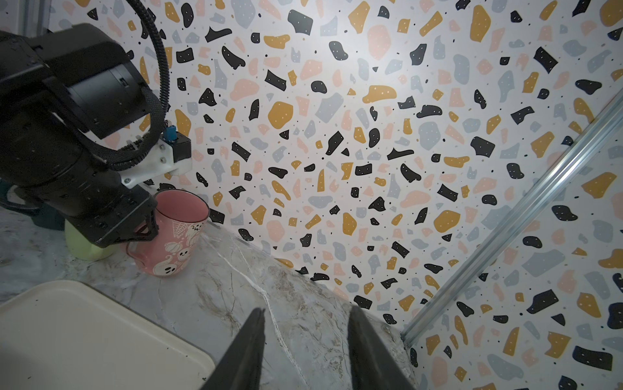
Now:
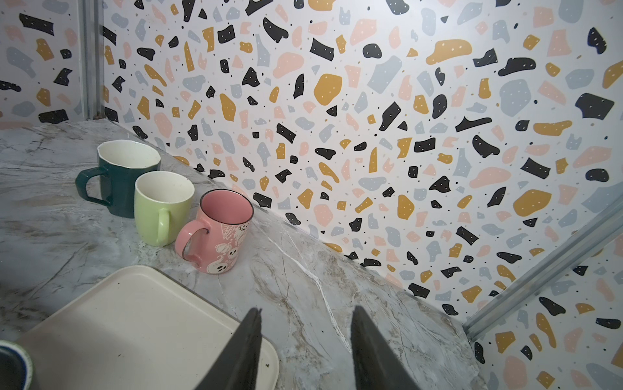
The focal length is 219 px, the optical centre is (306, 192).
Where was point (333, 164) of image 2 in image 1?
[285, 182]
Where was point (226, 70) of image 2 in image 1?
[183, 88]
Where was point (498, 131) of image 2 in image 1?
[419, 161]
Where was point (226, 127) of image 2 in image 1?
hidden
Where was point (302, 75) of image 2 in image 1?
[257, 100]
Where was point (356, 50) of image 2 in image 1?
[305, 84]
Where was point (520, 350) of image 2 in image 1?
[443, 351]
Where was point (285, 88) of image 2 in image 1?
[241, 110]
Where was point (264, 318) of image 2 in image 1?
[205, 333]
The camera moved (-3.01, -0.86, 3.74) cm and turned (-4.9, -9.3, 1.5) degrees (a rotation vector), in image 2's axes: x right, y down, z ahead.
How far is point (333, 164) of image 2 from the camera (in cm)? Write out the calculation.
In image 1: (285, 182)
Lens distortion: small
With the camera's turn undone = (285, 182) rotated by (4.9, 9.3, -1.5) degrees = (320, 163)
Shift in x = 320 - 333 = -13 px
Pixels from centre = 320 - 306 = 14 px
Depth = (focal length × move right - pixels from centre × move ahead) / shift = (219 × (-3.01) - 14 × 3.74) / (-13) = (-659.19 - 52.36) / (-13) = -711.55 / (-13) = 54.7 cm
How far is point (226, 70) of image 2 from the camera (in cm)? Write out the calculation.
In image 1: (183, 88)
Lens distortion: small, but non-square pixels can throw off triangulation
Depth by eye ≈ 52.1 cm
